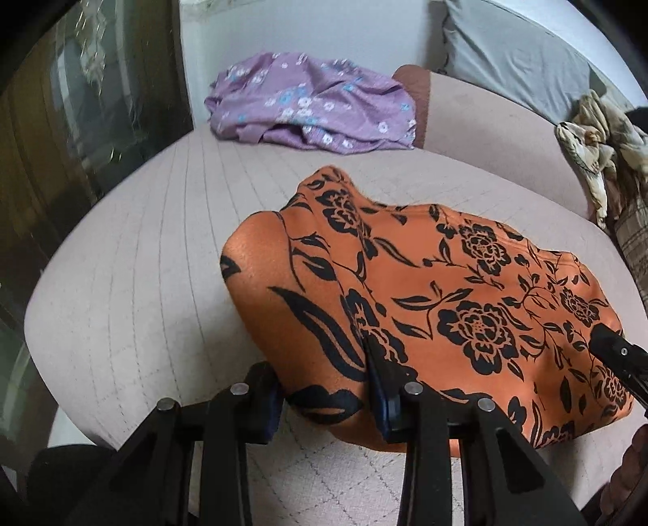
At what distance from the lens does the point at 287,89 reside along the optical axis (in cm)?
46.9

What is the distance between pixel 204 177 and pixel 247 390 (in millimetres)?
383

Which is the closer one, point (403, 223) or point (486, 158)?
point (403, 223)

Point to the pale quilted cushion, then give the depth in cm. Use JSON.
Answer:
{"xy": [154, 259], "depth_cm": 22.8}

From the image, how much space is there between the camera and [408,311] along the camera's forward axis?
0.592 feet

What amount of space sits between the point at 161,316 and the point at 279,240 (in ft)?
0.532

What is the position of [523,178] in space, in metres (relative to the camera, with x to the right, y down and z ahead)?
(0.532, -0.268, 0.462)

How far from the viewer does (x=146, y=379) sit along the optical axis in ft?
0.478

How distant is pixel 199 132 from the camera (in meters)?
0.534

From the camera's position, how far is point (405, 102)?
0.429 meters

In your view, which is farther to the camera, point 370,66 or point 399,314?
point 370,66

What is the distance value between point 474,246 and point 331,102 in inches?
15.06

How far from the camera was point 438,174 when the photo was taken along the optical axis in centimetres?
40.6

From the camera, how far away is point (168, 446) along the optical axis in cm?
4.9

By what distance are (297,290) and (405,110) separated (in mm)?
534

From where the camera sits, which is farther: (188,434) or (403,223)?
(403,223)

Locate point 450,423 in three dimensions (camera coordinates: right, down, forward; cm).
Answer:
(4.2, 4.8, 6.4)

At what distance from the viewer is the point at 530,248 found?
24.5cm
